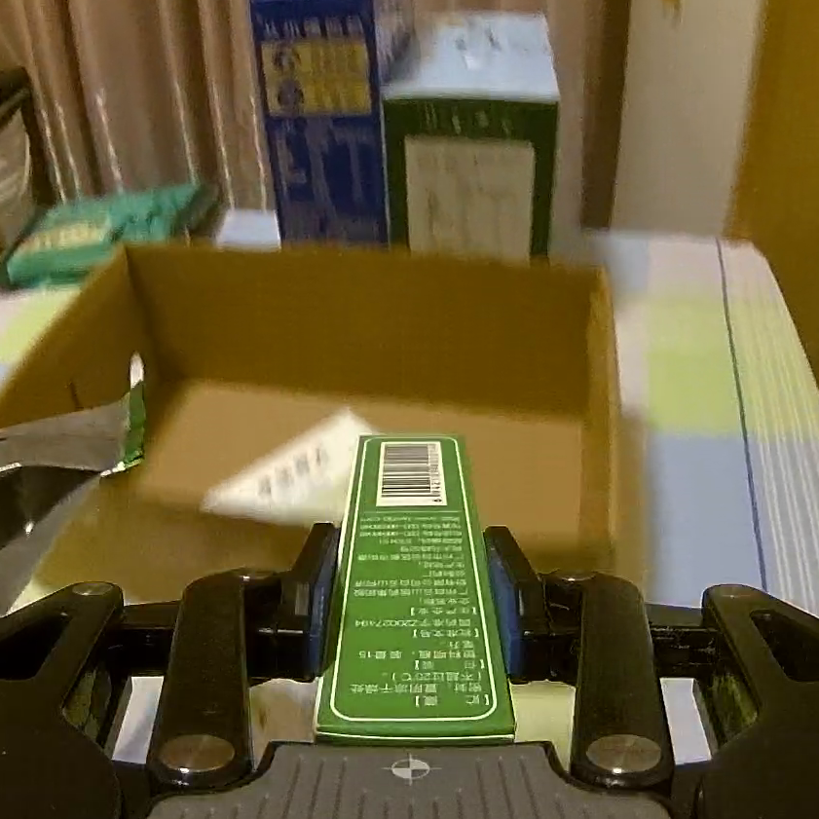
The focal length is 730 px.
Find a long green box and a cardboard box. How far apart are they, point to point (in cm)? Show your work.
Long green box: pixel (397, 563), depth ≈ 11.6 cm
Cardboard box: pixel (472, 106), depth ≈ 48.1 cm
Difference across the image ≈ 21.5 cm
Depth difference = 48.1 − 11.6 = 36.5 cm
Total distance = √(difference across the image² + depth difference²) = √(21.5² + 36.5²) = 42.4 cm
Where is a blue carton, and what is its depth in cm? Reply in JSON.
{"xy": [332, 22], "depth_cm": 46.4}
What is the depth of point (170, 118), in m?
1.54
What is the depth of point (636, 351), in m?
0.57
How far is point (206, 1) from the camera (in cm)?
133.0
